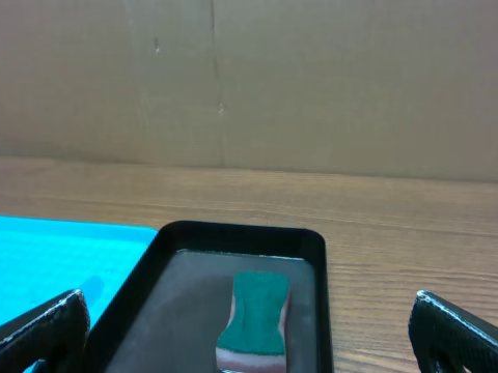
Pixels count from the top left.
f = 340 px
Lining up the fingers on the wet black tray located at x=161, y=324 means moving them 3.2 inches to the left and 6.9 inches down.
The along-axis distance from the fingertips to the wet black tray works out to 6.2 inches.
